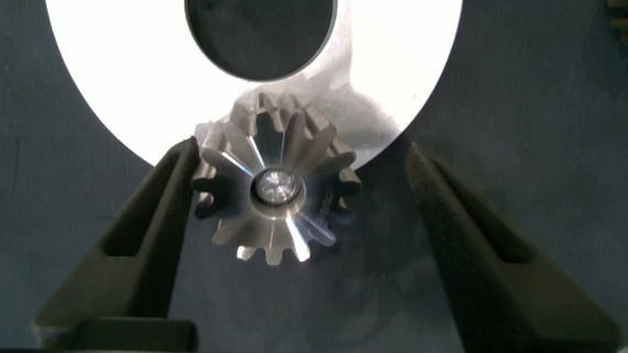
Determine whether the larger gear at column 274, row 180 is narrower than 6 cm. Yes.
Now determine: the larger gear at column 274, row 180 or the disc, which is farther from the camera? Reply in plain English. That would be the disc.
